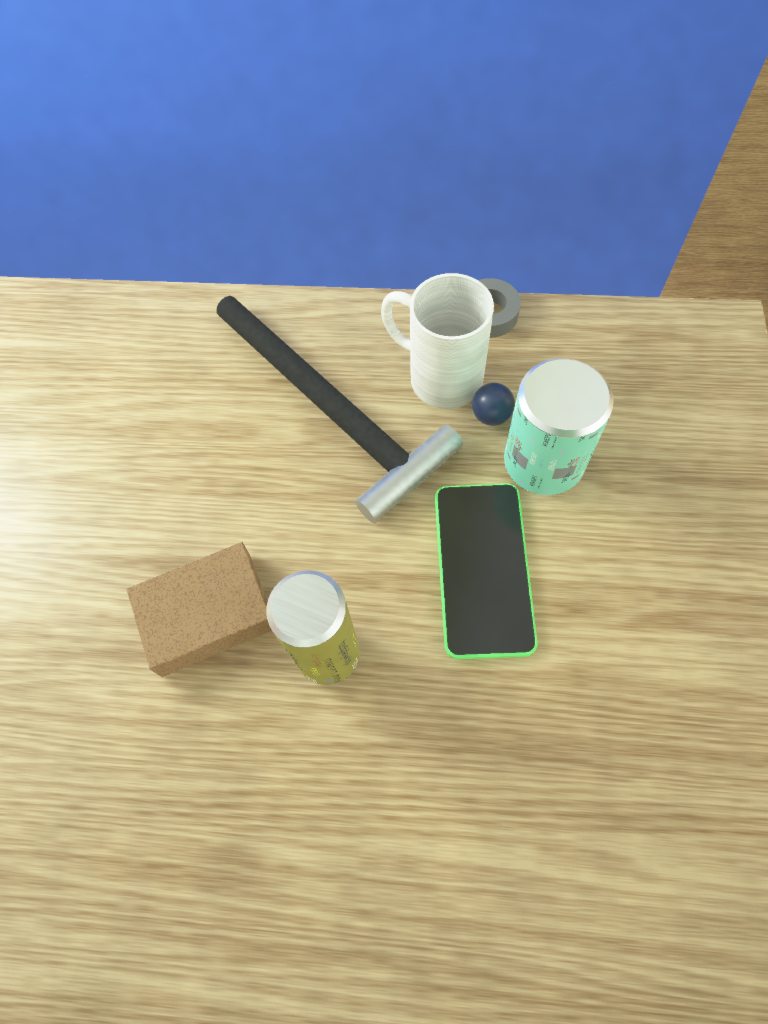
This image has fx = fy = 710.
Please tell me the depth of the mug seen at 440,357 as seen from the camera.
[a] 28.8 cm [b] 61.4 cm [c] 131.0 cm
b
Please tell me the depth of the ball seen at 493,404 as seen from the camera.
[a] 33.7 cm [b] 17.7 cm [c] 64.2 cm [d] 9.3 cm
c
Please tell me the depth of the box seen at 199,609 as seen from the camera.
[a] 108.8 cm [b] 57.9 cm
b
Please tell me the depth of the spot at pixel 477,638 as seen from the camera.
[a] 30.7 cm [b] 58.3 cm
b
Please tell me the depth of the spot at pixel 383,336 as seen from the camera.
[a] 19.2 cm [b] 72.5 cm [c] 37.3 cm
b
Please tell me the depth of the phone seen at 484,572 as seen from the camera.
[a] 185.6 cm [b] 106.1 cm [c] 60.6 cm
c
From this vantage point, how far off is the spot at pixel 517,894?
[a] 27.6 cm [b] 51.2 cm
b
I want to know how far the spot at pixel 529,362 is from the camera.
[a] 36.5 cm [b] 70.4 cm [c] 135.6 cm
b
